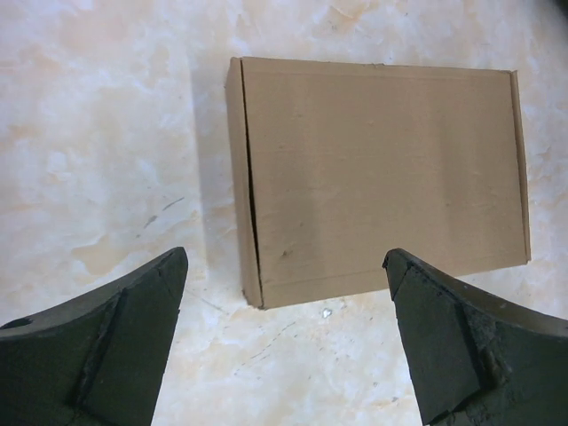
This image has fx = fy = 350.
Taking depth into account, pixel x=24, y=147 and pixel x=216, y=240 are 0.161 meters apart.
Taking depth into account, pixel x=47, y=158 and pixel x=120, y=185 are 0.055 meters apart.
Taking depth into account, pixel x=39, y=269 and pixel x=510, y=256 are 0.392 meters apart.
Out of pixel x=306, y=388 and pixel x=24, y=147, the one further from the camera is pixel x=306, y=388.
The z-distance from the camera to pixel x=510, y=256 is 0.310 meters.
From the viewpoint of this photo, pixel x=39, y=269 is 0.260 meters away.
